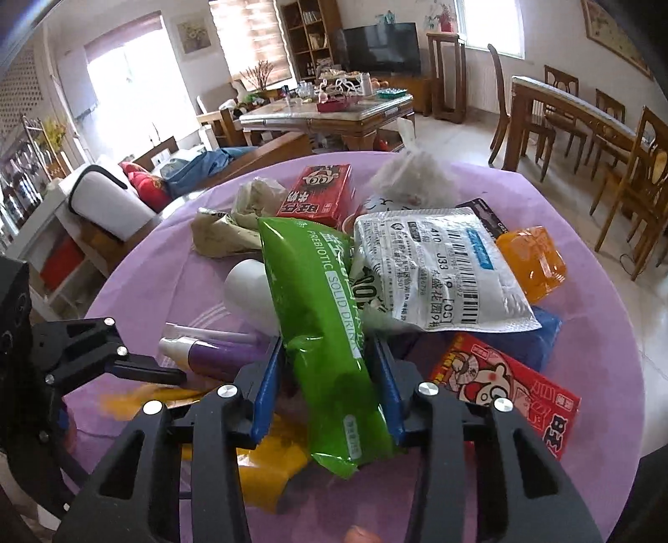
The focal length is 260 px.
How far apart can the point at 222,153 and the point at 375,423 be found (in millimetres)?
1098

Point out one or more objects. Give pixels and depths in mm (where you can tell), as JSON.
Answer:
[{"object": "green drink pouch", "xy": [322, 309], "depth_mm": 109}, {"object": "orange packet", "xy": [530, 259]}, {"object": "white barcoded packet", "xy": [439, 267], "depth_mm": 129}]

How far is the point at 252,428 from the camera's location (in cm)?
6.6

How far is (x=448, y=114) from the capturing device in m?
2.30

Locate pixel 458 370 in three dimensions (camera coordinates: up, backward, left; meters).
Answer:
(-0.046, -0.114, -0.066)

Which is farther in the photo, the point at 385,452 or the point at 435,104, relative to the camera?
the point at 435,104

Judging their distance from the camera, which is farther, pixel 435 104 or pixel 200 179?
pixel 435 104

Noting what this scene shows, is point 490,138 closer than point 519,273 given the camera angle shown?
No

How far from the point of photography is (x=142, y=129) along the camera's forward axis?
2272mm

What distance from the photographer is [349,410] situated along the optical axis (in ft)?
0.32

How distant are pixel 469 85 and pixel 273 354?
3538 millimetres

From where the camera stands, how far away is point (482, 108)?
2.20 m

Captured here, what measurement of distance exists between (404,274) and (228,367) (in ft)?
0.39

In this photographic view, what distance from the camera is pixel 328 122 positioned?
1521 mm

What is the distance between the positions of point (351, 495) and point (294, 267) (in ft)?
0.41

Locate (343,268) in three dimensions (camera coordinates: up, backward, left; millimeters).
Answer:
(5, -118, -7)

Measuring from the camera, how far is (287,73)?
319.5cm

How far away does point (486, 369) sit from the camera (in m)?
0.11
